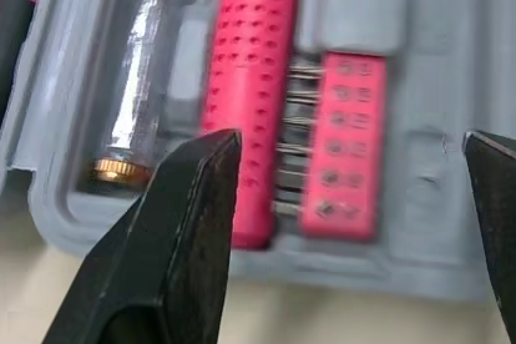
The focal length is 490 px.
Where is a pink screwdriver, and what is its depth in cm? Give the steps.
Location: (253, 35)
Edge pixels: (214, 35), (291, 43)
Size in pixels = sqrt((291 - 214)**2 + (43 - 35)**2) = 77 px
Physical size ~ 2.0 cm
Depth = focal length * physical size / size in pixels = 490 * 2.0 / 77 = 12.7 cm
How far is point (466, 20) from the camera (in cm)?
13.9
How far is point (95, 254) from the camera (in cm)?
6.3
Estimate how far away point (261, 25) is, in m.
0.127
